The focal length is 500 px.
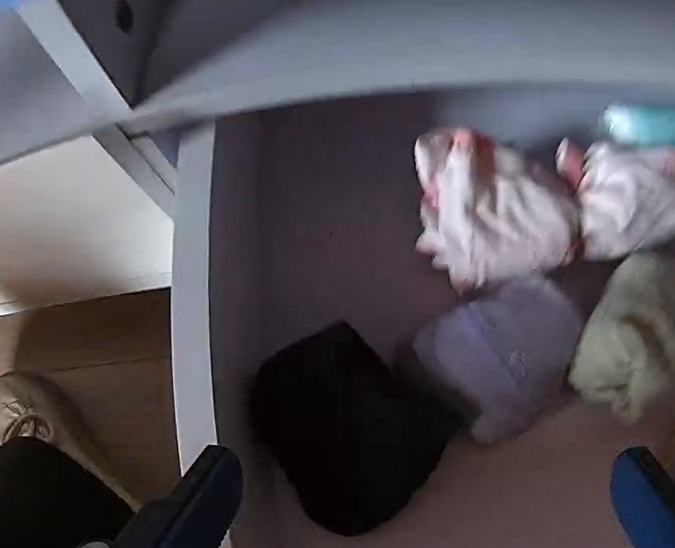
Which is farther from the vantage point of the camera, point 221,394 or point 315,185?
point 315,185

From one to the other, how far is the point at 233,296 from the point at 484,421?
129 mm

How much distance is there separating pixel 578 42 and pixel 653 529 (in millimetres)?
210

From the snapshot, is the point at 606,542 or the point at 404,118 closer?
the point at 606,542

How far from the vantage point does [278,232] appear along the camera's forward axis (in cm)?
28.1

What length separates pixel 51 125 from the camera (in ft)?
0.682

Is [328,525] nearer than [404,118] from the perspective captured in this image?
Yes

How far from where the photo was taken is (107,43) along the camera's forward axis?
0.184 meters

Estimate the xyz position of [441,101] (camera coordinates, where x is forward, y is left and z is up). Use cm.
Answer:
(30.7, -6.5, 11.4)

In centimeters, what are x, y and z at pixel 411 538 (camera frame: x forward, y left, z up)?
(22.0, -3.3, -13.2)

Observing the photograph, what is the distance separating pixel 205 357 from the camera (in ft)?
0.608

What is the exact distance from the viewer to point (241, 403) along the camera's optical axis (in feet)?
0.685

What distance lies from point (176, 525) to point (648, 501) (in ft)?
0.312

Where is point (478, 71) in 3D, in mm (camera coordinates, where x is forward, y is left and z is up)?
(195, -58, 89)

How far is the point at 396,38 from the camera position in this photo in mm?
205

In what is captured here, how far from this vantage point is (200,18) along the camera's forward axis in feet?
0.743

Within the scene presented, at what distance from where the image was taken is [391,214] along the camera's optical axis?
277 millimetres

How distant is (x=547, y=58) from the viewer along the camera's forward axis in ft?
0.637

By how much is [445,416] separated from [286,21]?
204 mm

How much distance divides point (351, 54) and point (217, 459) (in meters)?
0.173

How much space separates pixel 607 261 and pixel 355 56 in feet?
0.559
